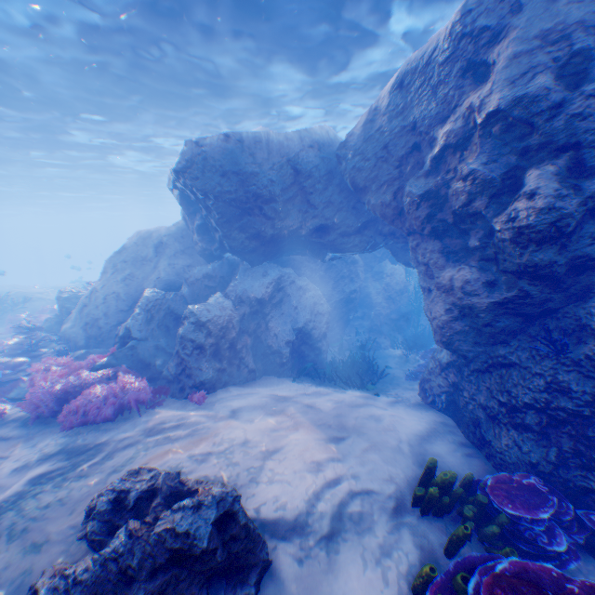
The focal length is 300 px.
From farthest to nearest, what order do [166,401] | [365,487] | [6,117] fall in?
[6,117] > [166,401] > [365,487]

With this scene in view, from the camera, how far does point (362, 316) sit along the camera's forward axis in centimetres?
1606

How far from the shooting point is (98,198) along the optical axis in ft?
138

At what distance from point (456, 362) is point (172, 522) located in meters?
6.53

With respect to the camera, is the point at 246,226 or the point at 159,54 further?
the point at 159,54

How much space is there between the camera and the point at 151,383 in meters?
8.31

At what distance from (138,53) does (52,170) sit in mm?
22052

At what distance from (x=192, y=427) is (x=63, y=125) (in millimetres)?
20188

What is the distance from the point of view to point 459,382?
684 cm

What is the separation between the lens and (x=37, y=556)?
3494mm

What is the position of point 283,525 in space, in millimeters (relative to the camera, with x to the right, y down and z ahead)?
(-186, 2950, 3846)

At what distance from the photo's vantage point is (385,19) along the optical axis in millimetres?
10070

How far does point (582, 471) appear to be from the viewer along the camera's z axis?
14.2 feet

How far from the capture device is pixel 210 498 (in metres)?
3.11

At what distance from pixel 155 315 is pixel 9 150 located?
22105 millimetres

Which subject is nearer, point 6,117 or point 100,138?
point 6,117

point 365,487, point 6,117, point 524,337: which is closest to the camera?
point 365,487

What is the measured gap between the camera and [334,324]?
1393 centimetres

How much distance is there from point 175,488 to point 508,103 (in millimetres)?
7147

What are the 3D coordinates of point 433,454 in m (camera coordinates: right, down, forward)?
(2.49, 2.87, 5.45)

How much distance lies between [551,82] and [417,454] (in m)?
6.25

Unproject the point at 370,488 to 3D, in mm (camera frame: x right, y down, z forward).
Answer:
(1111, 2907, 4527)

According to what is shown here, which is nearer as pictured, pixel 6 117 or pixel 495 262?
pixel 495 262
